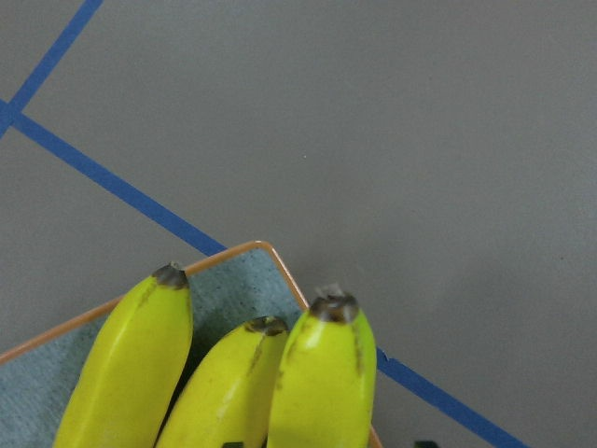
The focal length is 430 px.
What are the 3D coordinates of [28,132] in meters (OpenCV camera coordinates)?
(-0.167, -0.058, 0.267)

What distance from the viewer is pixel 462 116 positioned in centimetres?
26.0

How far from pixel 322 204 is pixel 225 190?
59 millimetres

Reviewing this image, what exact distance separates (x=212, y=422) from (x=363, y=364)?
0.064 metres

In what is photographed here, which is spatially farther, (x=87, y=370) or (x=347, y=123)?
(x=347, y=123)

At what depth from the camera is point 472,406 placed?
240 millimetres

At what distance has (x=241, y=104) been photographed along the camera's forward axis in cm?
26.5

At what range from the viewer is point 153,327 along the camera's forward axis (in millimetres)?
168

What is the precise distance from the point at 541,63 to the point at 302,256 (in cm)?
18.7

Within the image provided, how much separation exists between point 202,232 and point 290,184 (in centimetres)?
5.9

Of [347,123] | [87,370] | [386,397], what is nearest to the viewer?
[87,370]

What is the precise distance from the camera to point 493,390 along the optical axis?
24.1cm

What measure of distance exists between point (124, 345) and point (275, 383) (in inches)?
2.38

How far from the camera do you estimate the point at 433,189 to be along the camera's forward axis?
0.838ft

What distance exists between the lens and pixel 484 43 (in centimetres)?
26.6

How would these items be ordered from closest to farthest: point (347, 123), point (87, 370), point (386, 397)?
point (87, 370), point (386, 397), point (347, 123)

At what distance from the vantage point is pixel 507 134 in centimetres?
25.8

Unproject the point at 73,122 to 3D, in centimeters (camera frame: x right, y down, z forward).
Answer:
(-13.9, -6.4, 26.7)

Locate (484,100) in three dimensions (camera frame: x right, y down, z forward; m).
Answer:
(0.112, -0.076, 0.261)

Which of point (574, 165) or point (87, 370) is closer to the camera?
point (87, 370)

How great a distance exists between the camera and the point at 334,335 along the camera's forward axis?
0.144m

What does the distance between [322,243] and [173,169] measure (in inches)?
3.93
